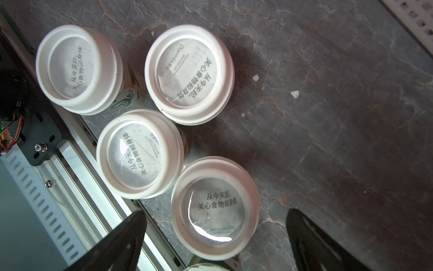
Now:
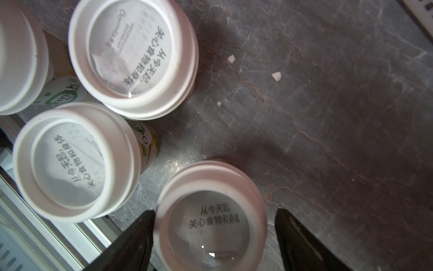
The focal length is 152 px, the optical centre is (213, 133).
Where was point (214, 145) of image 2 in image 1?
[236, 150]
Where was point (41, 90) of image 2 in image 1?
[115, 98]
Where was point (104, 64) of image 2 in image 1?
[165, 82]
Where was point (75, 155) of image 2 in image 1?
[135, 148]
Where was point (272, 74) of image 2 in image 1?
[291, 92]
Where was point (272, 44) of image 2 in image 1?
[292, 67]
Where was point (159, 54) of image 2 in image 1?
[205, 77]
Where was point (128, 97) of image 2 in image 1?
[181, 107]
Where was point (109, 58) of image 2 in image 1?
[168, 78]
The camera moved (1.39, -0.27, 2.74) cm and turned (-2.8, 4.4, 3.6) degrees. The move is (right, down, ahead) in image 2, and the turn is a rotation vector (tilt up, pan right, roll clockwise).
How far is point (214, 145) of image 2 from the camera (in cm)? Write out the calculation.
Same point in image 1: (236, 150)
Lens distortion: small
Corrected for the turn = (236, 150) rotated by (2.8, -4.4, -3.6) degrees = (225, 141)
Parallax in x = 225 - 214 = 11 px
Pixels from centre = 225 - 213 = 12 px
Depth = (focal length * move right - pixels from centre * move ahead) / parallax = (152 * 1.39 - 12 * 2.74) / 11 = (211.28 - 32.88) / 11 = 178.4 / 11 = 16.2 cm
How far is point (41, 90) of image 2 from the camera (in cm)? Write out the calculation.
Same point in image 1: (115, 98)
Lens distortion: small
Corrected for the turn = (115, 98) rotated by (2.8, -4.4, -3.6) degrees = (94, 95)
Parallax in x = 94 - 41 = 53 px
Pixels from centre = 94 - 213 = -119 px
Depth = (focal length * move right - pixels from centre * move ahead) / parallax = (152 * 1.39 - (-119) * 2.74) / 53 = (211.28 - (-326.06)) / 53 = 537.34 / 53 = 10.1 cm
